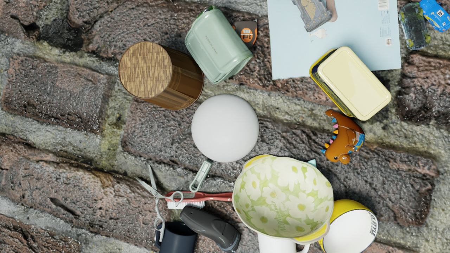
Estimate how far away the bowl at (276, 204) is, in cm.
62.6
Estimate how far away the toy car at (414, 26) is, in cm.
62.2
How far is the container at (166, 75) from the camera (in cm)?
63.7
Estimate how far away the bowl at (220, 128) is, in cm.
68.3
